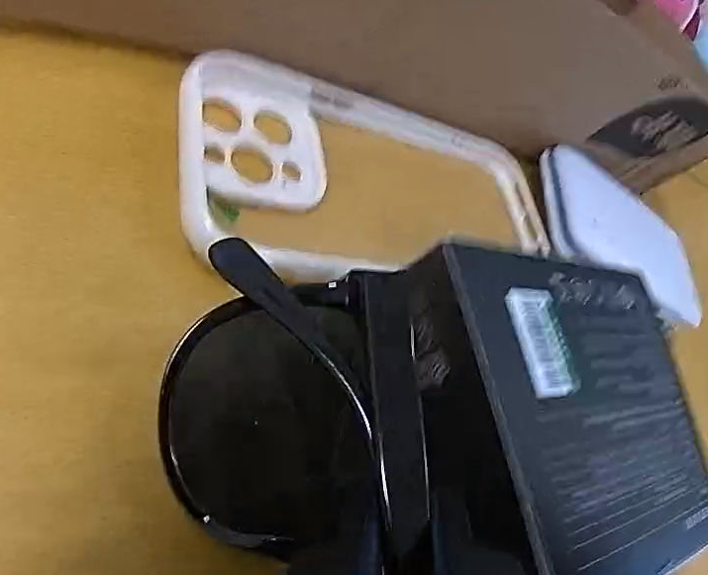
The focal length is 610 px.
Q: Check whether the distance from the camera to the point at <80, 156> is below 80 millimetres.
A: No
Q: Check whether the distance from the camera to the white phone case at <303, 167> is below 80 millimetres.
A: No
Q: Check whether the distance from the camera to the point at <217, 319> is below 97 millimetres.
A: No
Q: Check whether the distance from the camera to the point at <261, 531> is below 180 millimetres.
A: Yes
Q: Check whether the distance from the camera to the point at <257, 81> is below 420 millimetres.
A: Yes
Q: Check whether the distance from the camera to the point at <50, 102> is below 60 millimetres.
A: No
